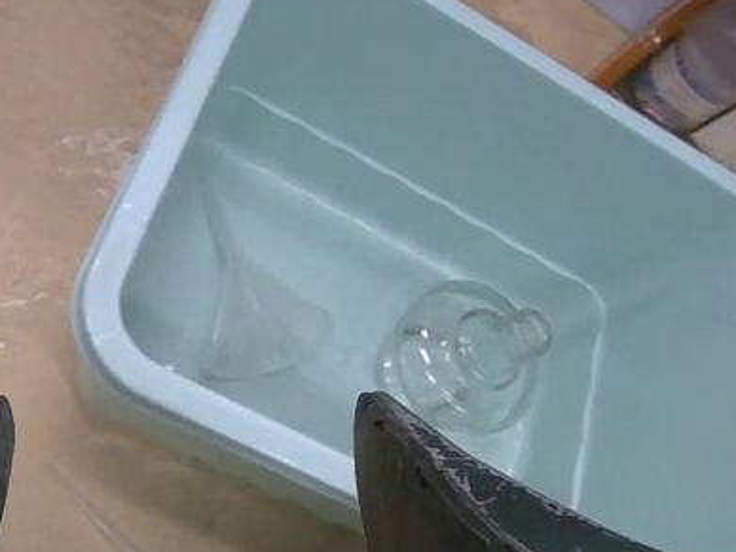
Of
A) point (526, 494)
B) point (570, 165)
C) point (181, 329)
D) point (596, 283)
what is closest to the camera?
point (526, 494)

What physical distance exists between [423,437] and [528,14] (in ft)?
1.781

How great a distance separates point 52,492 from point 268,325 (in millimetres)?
137

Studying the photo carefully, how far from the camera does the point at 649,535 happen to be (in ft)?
1.275

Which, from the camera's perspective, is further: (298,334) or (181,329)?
(298,334)

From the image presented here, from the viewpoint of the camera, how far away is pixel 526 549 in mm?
83

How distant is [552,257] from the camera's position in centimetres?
48.0

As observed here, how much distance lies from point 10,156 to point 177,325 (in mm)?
118

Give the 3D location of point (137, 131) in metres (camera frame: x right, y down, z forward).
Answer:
(-0.123, -0.077, 0.422)

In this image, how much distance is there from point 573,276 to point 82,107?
286mm

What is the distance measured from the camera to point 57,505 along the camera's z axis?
13.47 inches

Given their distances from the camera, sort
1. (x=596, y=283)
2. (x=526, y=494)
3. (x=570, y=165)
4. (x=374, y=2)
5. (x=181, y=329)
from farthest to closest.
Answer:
(x=596, y=283) → (x=570, y=165) → (x=181, y=329) → (x=374, y=2) → (x=526, y=494)

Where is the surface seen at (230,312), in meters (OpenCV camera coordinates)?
(-0.071, 0.018, 0.412)

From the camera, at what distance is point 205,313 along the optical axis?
405mm

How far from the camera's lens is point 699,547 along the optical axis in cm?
36.4

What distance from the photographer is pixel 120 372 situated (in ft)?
0.749

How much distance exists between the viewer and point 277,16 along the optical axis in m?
0.359

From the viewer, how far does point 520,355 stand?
49.8 centimetres

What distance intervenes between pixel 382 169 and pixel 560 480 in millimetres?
189

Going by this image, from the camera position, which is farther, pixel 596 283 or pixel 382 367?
pixel 596 283

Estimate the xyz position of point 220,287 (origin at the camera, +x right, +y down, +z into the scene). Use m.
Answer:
(-0.076, 0.006, 0.414)

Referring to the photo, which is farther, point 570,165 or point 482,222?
point 482,222

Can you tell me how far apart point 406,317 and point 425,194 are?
0.227 ft
